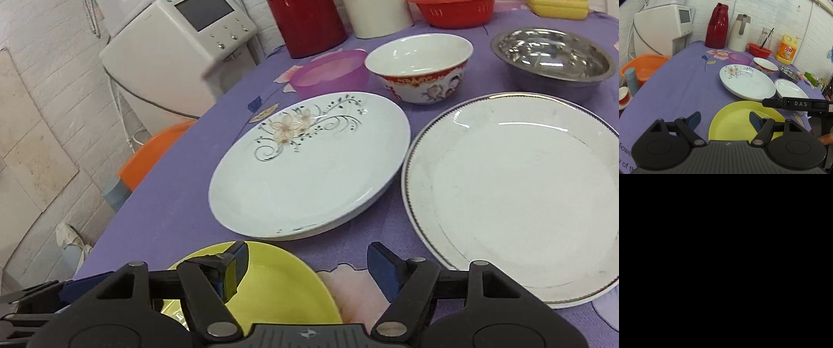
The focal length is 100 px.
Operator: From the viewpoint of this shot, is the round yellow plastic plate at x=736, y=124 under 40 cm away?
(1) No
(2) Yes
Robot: 2
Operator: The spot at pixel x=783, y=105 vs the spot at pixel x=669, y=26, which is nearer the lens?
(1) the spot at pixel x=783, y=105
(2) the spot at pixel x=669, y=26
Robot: 1
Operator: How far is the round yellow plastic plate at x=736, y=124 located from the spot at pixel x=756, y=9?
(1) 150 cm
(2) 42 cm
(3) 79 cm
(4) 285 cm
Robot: 3
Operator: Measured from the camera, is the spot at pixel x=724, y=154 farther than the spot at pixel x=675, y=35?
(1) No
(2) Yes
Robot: 1
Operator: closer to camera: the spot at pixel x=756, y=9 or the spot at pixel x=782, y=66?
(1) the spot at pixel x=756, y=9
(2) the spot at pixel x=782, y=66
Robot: 2
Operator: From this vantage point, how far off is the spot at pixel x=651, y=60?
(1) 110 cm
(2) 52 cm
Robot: 2
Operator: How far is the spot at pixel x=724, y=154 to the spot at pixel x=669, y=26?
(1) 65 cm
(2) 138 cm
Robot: 1
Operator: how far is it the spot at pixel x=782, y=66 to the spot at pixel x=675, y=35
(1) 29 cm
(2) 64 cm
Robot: 2
